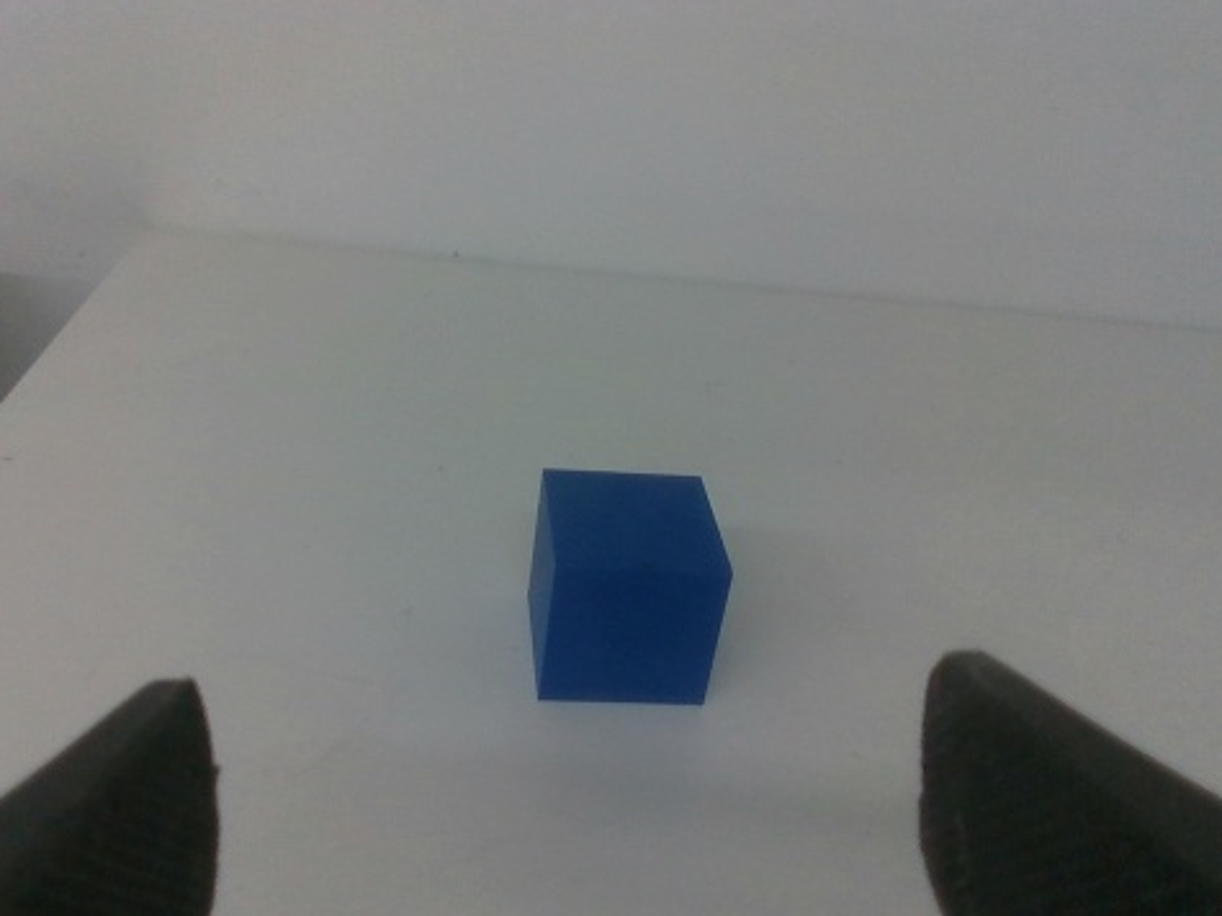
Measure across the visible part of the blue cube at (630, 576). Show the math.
True size: about 6.7 cm
Edge pixels: (626, 701), (635, 475)
Size in pixels = sqrt((635 - 626)^2 + (701 - 475)^2) = 226 px
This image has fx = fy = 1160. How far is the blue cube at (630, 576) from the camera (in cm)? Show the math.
Distance from the camera = focal length * true size / size in pixels = 1160 * 6.7 / 226 = 34.4 cm
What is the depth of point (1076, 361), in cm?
58.9
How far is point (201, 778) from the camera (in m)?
0.11
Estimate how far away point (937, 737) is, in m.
0.11
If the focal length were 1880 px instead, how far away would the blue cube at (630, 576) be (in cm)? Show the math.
Distance from the camera = focal length * true size / size in pixels = 1880 * 6.7 / 226 = 55.7 cm
